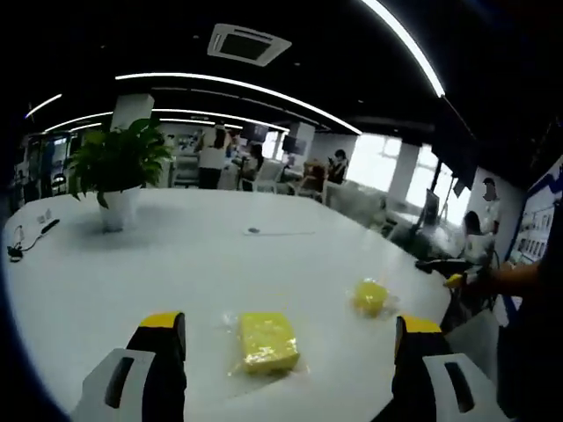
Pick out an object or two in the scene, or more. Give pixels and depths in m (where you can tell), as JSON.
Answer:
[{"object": "cable", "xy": [32, 245]}, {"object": "potted plant", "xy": [119, 171]}, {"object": "white bench", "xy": [176, 264], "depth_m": 0.353}, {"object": "rectangular block", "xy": [269, 341], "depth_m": 0.210}]

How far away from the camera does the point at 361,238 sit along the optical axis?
81.9 cm

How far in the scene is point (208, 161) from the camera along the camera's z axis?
235.5 cm

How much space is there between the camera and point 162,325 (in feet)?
0.236

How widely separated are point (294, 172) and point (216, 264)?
366.5cm

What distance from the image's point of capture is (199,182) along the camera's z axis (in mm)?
2558

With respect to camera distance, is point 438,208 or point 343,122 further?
point 343,122

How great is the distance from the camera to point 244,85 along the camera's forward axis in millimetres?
2890

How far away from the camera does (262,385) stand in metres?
0.176

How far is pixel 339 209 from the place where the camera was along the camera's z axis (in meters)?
1.340

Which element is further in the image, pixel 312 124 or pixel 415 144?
pixel 312 124

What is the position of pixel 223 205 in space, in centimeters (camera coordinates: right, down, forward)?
(-31.0, -11.1, 80.2)

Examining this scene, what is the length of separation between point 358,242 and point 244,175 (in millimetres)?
2673

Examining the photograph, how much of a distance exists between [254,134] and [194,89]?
253.0 cm

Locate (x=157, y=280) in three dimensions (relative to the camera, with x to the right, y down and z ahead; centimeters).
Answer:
(-26.3, 10.1, 28.8)

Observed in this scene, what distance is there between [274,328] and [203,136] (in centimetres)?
275.9

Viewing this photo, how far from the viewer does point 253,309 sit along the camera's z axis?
0.307m

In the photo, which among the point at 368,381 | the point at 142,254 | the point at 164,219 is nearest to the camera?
the point at 368,381
